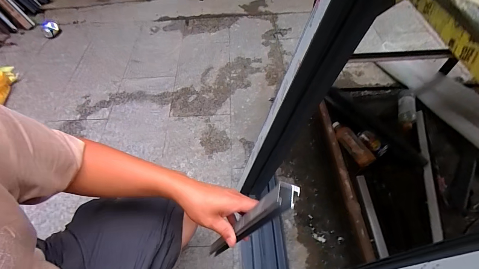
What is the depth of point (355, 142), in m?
0.991
